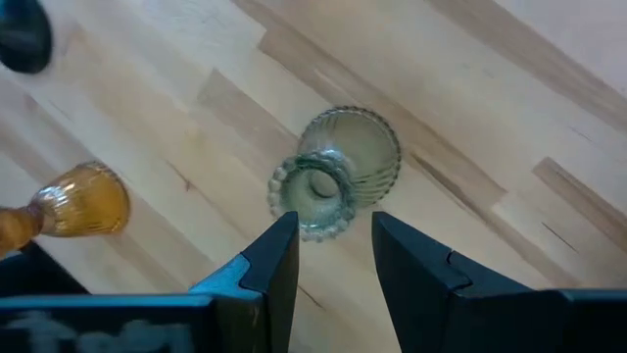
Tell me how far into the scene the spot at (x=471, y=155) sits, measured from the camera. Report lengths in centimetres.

19.4 cm

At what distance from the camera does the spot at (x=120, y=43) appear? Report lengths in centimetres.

25.0 cm

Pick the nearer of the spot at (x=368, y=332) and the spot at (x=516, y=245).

The spot at (x=516, y=245)

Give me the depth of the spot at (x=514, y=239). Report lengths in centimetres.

19.8 cm

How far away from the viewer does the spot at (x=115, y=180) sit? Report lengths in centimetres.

28.1 cm

